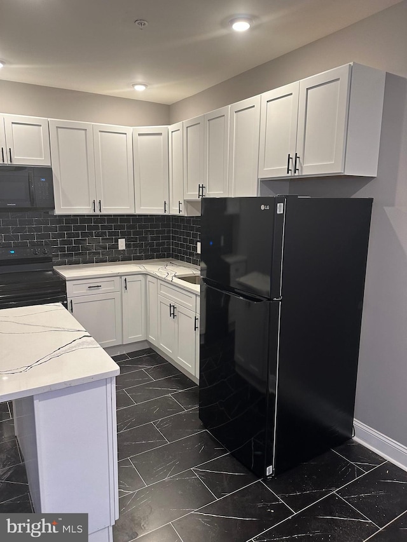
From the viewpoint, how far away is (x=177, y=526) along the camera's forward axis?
6.32 feet

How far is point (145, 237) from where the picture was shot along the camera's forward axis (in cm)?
448

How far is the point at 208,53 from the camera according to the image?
2.85m

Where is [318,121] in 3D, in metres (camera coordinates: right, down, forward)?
(0.67, -0.87, 2.26)

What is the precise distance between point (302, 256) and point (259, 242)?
0.25 meters

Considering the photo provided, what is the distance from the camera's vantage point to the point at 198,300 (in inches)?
122

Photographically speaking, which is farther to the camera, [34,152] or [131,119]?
[131,119]

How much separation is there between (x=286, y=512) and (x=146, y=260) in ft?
9.96

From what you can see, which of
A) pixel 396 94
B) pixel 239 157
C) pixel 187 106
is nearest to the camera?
pixel 396 94

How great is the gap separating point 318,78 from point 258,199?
814 millimetres

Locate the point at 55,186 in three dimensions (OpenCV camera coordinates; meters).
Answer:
(-1.37, -0.78, 3.59)

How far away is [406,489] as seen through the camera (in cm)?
219

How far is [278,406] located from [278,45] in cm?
240

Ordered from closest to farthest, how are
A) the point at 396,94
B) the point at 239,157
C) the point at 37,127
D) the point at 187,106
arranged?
the point at 396,94 → the point at 239,157 → the point at 37,127 → the point at 187,106

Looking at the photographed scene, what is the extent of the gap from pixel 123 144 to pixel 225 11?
1920mm

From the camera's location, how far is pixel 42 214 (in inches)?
151

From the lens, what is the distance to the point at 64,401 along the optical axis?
1548 mm

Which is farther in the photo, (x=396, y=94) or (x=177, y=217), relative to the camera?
(x=177, y=217)

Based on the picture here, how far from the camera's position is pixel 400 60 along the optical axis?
217cm

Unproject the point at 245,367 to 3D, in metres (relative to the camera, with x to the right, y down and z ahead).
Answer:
(0.25, 0.57, 2.28)

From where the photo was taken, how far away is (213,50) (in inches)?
110

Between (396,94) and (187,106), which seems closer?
(396,94)

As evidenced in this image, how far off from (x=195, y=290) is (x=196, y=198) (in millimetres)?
894
